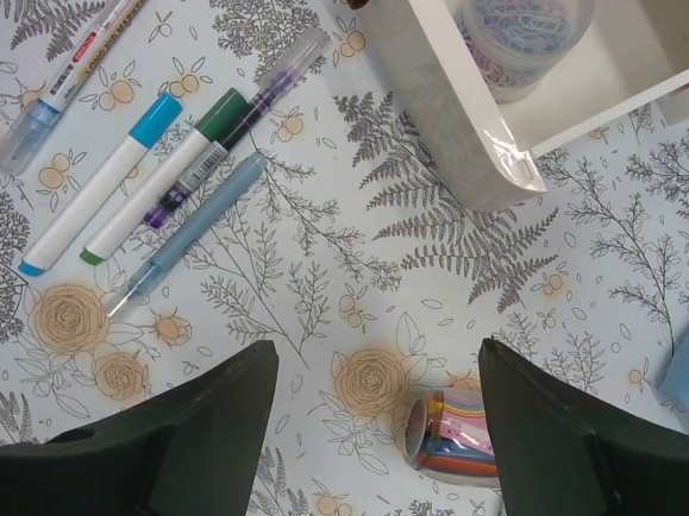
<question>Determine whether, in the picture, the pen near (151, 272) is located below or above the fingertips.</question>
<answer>above</answer>
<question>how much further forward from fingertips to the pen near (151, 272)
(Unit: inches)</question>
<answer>approximately 3.4 in</answer>
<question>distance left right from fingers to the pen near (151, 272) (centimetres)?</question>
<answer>12.2 cm left</answer>
